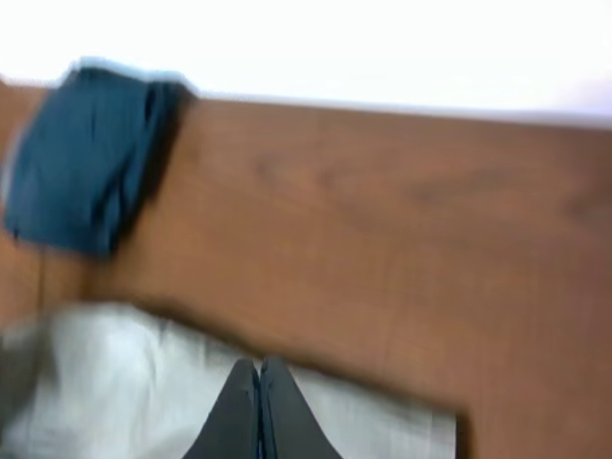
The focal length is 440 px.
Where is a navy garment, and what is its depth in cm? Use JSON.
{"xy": [89, 145], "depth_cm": 61.7}
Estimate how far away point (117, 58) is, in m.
0.652
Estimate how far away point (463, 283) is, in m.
0.396
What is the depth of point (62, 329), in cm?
55.2
